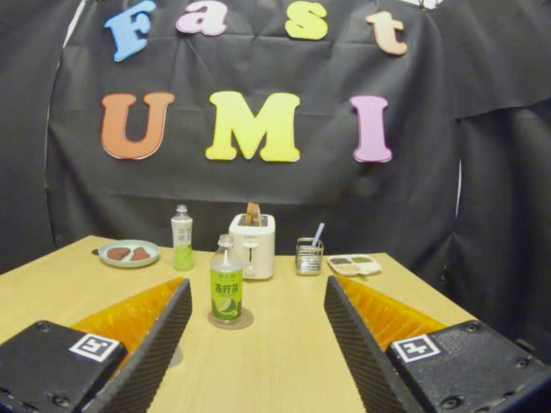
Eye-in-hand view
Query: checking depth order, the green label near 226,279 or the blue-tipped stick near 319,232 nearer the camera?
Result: the green label
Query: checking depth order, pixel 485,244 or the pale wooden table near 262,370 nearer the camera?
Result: the pale wooden table near 262,370
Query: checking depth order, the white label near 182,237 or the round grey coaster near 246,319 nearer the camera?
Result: the round grey coaster
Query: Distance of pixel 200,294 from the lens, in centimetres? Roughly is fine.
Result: roughly 61 cm
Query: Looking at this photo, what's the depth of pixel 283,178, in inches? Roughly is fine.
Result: roughly 39 in
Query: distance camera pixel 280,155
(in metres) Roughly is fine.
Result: roughly 0.98 m
